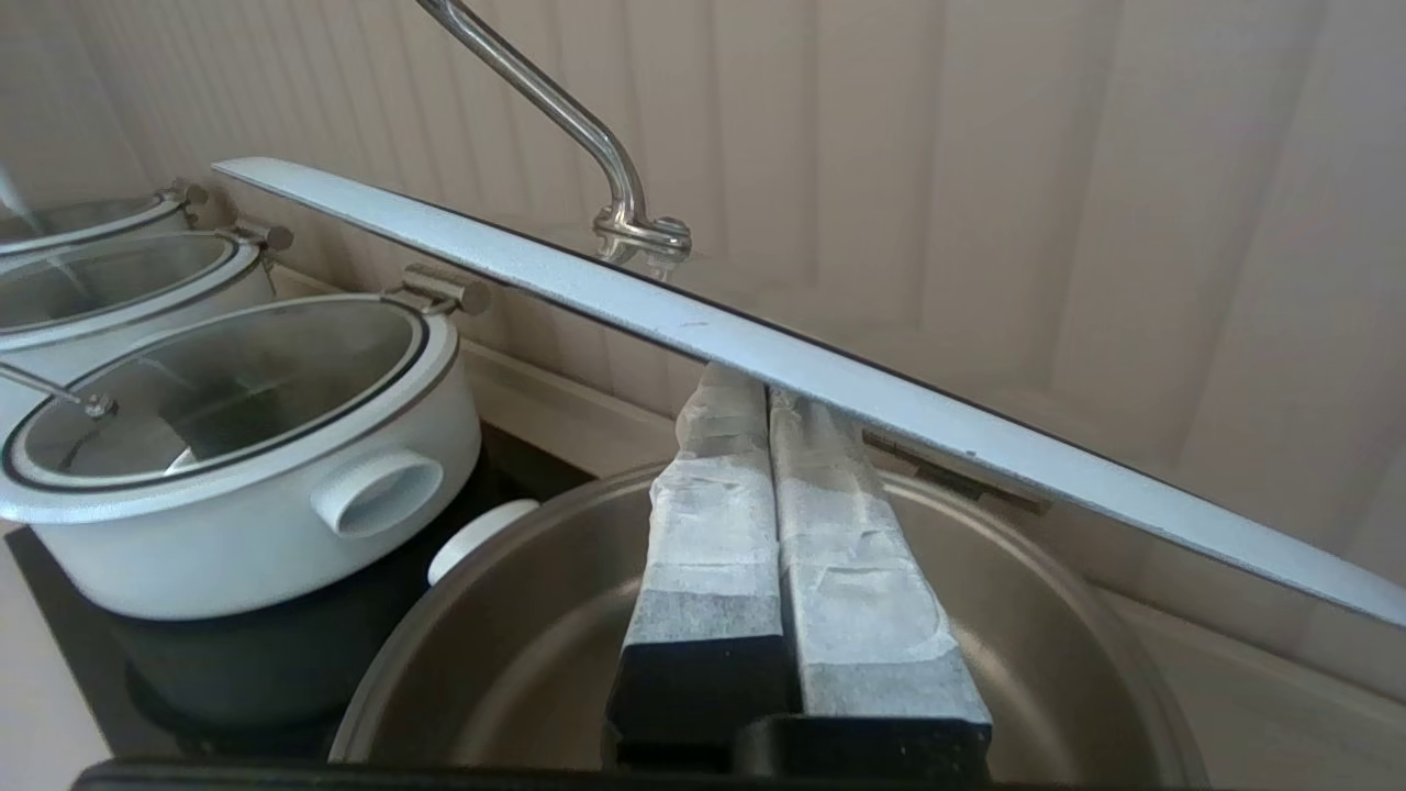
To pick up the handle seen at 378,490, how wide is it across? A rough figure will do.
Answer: about 5 cm
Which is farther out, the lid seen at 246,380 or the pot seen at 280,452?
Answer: the lid
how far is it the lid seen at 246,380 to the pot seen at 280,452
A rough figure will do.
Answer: about 24 cm
